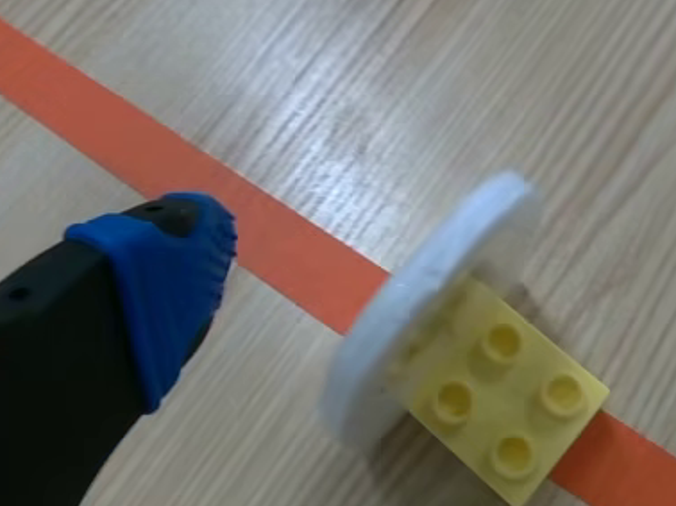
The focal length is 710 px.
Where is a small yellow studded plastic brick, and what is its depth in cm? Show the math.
Location: (499, 394)
Edges: (447, 444), (541, 333)
Size in the image = √((541 − 447)² + (444 − 333)²) = 145 px
Actual size ≈ 3.3 cm
Distance from the camera = focal length × actual size ÷ size in the image = 710 × 3.3 ÷ 145 = 16.2 cm
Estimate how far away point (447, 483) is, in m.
0.17
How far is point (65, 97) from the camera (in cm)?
22.6
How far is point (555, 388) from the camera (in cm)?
16.1
